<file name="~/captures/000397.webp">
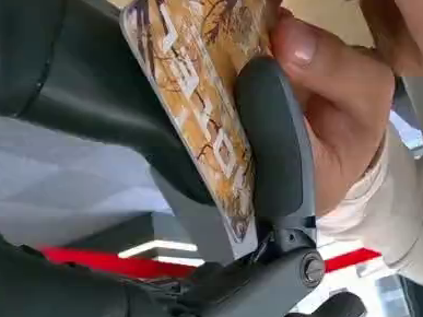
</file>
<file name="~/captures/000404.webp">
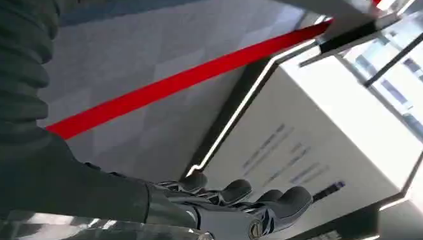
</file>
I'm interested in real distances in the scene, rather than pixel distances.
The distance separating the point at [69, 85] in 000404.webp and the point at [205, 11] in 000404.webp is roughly 112 cm.
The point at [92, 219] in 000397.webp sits 344 cm from the camera.
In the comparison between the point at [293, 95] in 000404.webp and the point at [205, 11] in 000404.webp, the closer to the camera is the point at [205, 11] in 000404.webp.
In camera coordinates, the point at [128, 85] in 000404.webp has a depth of 224 cm.
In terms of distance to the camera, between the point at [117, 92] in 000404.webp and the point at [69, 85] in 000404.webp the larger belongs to the point at [117, 92] in 000404.webp.
